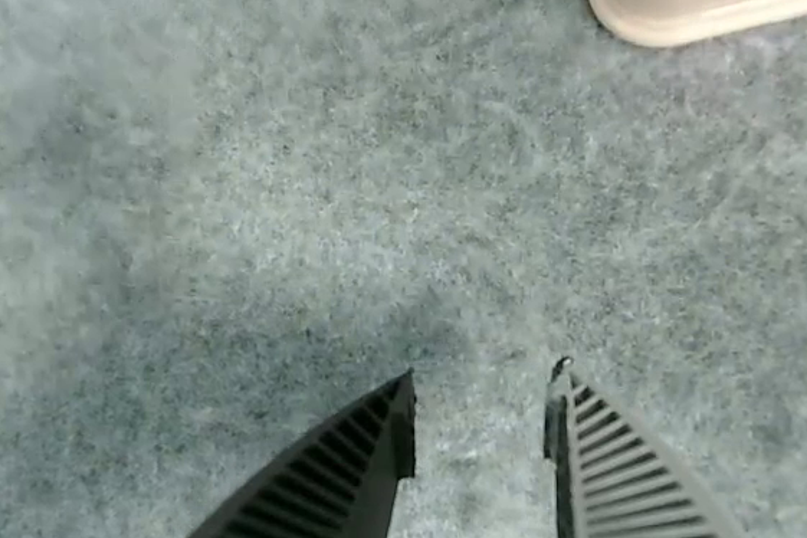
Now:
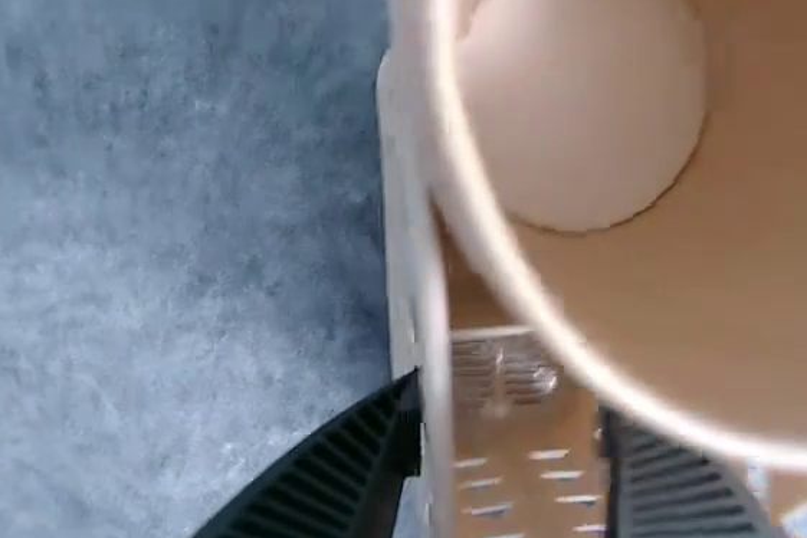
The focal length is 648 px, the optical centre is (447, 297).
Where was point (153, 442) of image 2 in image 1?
[594, 186]
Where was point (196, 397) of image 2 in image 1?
[649, 113]
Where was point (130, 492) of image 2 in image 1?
[568, 264]
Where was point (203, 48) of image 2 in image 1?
out of view
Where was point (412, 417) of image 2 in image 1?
on the gripper
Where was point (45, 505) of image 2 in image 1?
[455, 296]
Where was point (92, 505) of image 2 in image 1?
[518, 289]
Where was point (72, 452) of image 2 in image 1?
[487, 215]
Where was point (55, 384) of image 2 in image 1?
[461, 125]
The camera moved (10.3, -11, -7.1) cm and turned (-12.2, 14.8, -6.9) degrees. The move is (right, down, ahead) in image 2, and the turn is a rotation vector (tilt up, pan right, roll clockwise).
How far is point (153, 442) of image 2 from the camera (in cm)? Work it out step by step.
Same point in image 1: (594, 186)
Lens distortion: small
With the camera's turn undone = (594, 186) rotated by (12.2, -14.8, 6.9) degrees = (449, 51)
Shift in y = 51 − 442 = -391 px
Pixels from centre = 51 − 297 = -246 px
Depth = (focal length × move down − pixels from centre × move ahead) ÷ shift = (648 × (-11) − (-246) × (-7.1)) ÷ (-391) = (-7128 − 1746.6) ÷ (-391) = -8874.6 ÷ (-391) = 22.7 cm
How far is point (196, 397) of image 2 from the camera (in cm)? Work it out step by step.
Same point in image 1: (649, 113)
Lens distortion: small
With the camera's turn undone = (649, 113) rotated by (12.2, -14.8, 6.9) degrees = (514, -17)
Shift in y = -17 − 397 = -414 px
Pixels from centre = -17 − 297 = -314 px
Depth = (focal length × move down − pixels from centre × move ahead) ÷ shift = (648 × (-11) − (-314) × (-7.1)) ÷ (-414) = (-7128 − 2229.4) ÷ (-414) = -9357.4 ÷ (-414) = 22.6 cm
